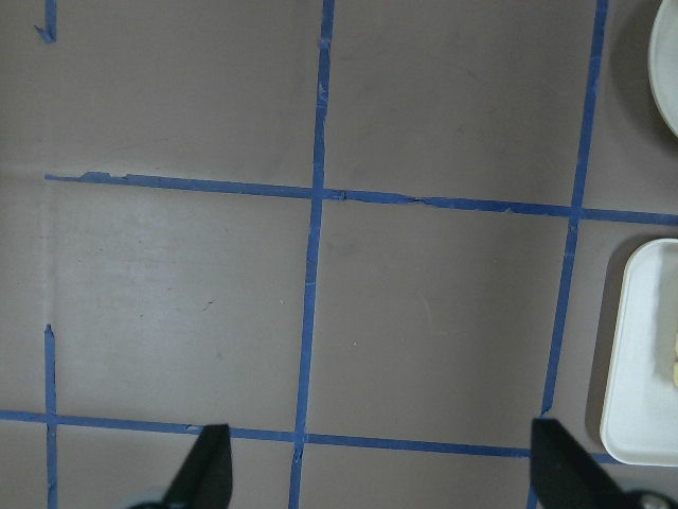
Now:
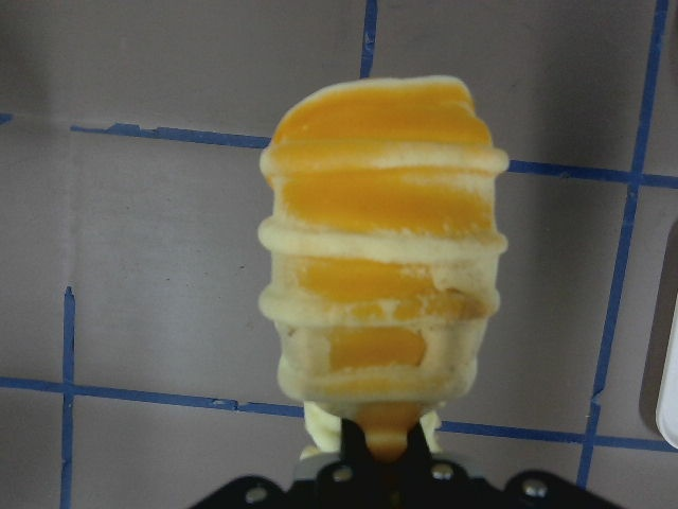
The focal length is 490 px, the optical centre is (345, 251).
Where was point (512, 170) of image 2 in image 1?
[460, 207]
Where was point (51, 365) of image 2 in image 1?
[34, 397]
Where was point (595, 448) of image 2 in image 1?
hidden
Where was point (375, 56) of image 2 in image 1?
[329, 105]
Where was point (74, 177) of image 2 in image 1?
[50, 222]
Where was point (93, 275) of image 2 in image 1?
[71, 313]
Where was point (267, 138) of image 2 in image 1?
[231, 182]
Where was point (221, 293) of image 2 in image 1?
[192, 327]
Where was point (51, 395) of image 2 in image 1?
[35, 424]
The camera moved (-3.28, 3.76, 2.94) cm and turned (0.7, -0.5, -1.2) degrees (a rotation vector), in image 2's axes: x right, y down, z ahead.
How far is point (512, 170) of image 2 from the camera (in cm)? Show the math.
In image 1: (460, 207)
Lens distortion: small
Corrected for the turn = (460, 207) rotated by (-0.7, 0.5, 1.2) degrees = (465, 215)
Disparity in x = 465 - 512 = -47 px
Pixels from centre = 465 - 345 = 120 px
Depth = (focal length * move right - pixels from centre * move ahead) / disparity = (490 * (-3.28) - 120 * 2.94) / (-47) = (-1607.2 - 352.8) / (-47) = -1960 / (-47) = 41.7 cm
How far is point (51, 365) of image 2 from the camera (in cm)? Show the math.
In image 1: (34, 397)
Lens distortion: small
Corrected for the turn = (34, 397) rotated by (-0.7, 0.5, 1.2) degrees = (36, 396)
Disparity in y = 396 - 365 = 31 px
Pixels from centre = 396 - 251 = 145 px
Depth = (focal length * move down - pixels from centre * move ahead) / disparity = (490 * 3.76 - 145 * 2.94) / 31 = (1842.4 - 426.3) / 31 = 1416.1 / 31 = 45.7 cm
